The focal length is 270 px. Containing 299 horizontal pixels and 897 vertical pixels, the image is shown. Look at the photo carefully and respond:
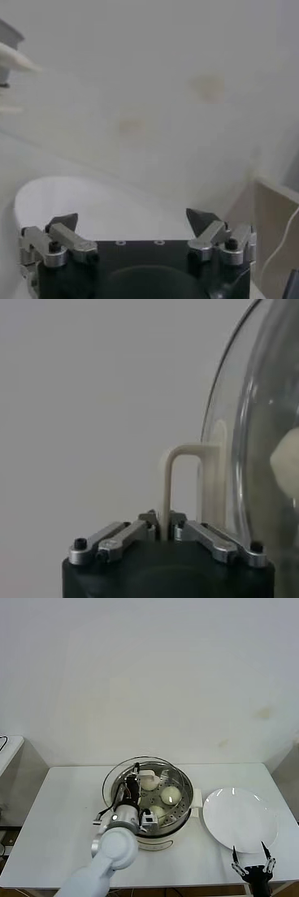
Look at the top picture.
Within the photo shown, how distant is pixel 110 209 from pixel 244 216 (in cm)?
52.7

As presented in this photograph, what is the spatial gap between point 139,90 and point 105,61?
119 millimetres

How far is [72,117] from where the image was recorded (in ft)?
2.315

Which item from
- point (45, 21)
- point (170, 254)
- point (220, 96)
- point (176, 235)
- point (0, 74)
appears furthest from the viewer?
point (220, 96)

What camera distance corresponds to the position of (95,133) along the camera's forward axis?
28.52 inches

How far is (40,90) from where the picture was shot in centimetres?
67.9

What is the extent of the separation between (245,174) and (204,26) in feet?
1.453

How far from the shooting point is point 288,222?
60.7 centimetres

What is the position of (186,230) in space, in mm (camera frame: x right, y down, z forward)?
(79, 175, 587)

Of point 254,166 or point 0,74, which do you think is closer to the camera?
point 0,74

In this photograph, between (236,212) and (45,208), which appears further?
(236,212)

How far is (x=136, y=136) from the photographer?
0.750 m

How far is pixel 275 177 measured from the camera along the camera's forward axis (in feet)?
2.820

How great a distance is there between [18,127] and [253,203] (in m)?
0.720

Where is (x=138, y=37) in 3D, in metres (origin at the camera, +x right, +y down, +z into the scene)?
(-0.030, -0.294, 0.711)

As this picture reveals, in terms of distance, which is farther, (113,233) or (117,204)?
(117,204)

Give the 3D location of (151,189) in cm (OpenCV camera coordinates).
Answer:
(0.4, 11.7, 77.9)

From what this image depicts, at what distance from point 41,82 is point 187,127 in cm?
42.0

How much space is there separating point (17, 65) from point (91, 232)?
0.792ft

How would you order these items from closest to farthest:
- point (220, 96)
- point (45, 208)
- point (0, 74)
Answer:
point (0, 74), point (45, 208), point (220, 96)

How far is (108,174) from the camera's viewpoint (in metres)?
0.742

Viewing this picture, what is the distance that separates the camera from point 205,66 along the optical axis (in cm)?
76.0

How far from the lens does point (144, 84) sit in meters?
0.733
